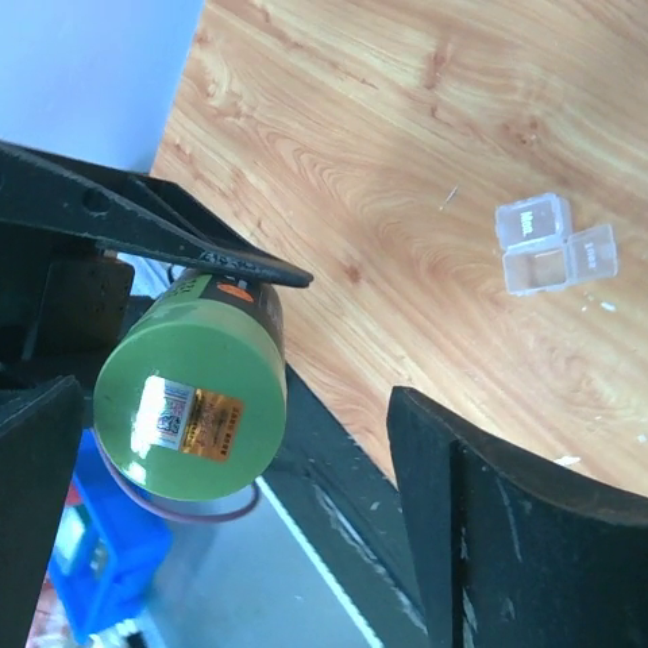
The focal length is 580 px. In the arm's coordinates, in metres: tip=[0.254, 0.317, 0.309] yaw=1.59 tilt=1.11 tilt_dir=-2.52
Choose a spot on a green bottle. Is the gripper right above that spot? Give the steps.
Green bottle: at (192, 377)
Spot straight below the gripper: (233, 390)
Offset right in the image: about -0.005 m
Offset up in the image: about 0.004 m
Image right, in the arm's axes = (cos(yaw), sin(yaw)) = (cos(1.59), sin(1.59)) = (-0.019, 1.000)
Image up, in the arm's axes = (-sin(yaw), cos(yaw)) = (-1.000, -0.019)
Move = offset right * image right + offset up * image up = -0.005 * (-0.019, 1.000) + 0.004 * (-1.000, -0.019) = (-0.004, -0.005) m
Target = tip + move = (0.254, 0.317) + (-0.004, -0.005) = (0.250, 0.312) m
Distance to move = sqrt((-0.004)^2 + (-0.005)^2) = 0.006 m
Lined up (within 0.02 m)? 0.006 < 0.02, so yes
